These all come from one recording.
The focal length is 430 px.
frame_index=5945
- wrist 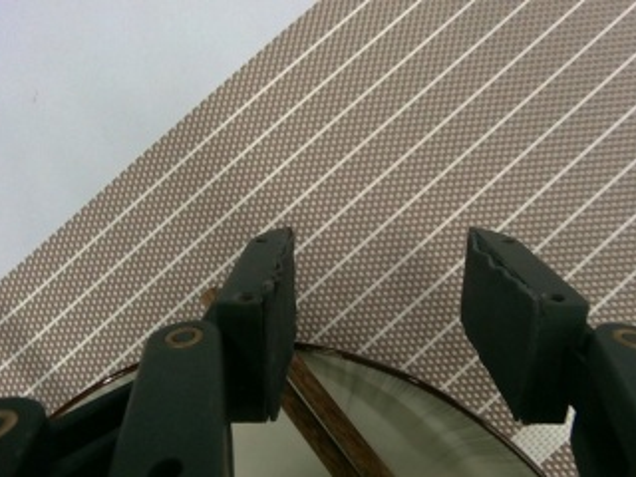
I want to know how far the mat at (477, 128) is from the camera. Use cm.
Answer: Approx. 14.1 cm.
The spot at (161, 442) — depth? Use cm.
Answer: Approx. 5.1 cm.
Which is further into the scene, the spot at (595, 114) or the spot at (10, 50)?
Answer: The spot at (10, 50).
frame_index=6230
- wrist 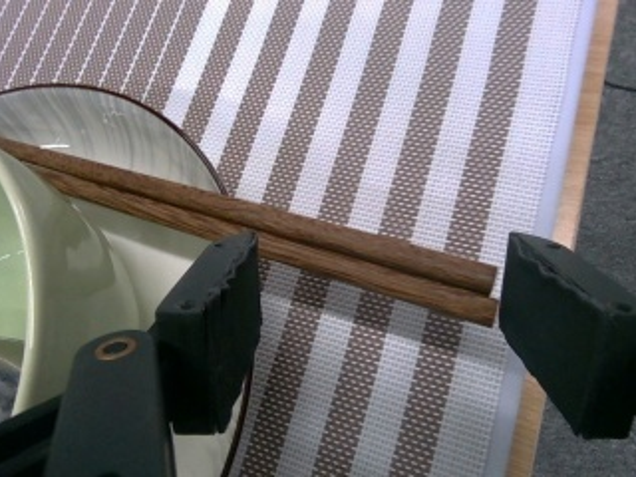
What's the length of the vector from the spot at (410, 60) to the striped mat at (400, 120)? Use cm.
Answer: Approx. 2.5 cm.
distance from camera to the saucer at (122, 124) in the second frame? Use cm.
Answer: Approx. 15.4 cm.
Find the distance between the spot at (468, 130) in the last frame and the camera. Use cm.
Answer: Approx. 14.9 cm.
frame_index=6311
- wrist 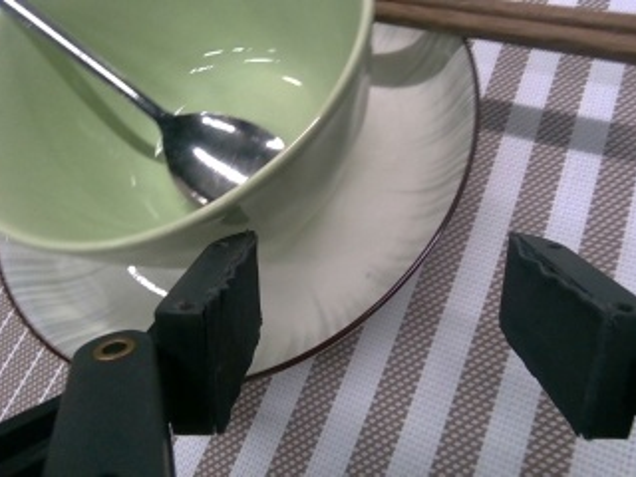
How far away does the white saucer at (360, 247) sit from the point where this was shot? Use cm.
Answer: Approx. 14.4 cm.
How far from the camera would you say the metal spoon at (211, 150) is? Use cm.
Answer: Approx. 14.1 cm.
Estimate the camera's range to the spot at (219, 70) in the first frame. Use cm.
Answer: Approx. 15.5 cm.
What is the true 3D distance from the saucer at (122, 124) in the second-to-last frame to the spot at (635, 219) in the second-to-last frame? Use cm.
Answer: Approx. 83.7 cm.
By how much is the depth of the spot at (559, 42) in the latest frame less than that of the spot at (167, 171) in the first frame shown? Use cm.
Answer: 3.3 cm.
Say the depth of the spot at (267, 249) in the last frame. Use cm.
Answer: Approx. 15.5 cm.
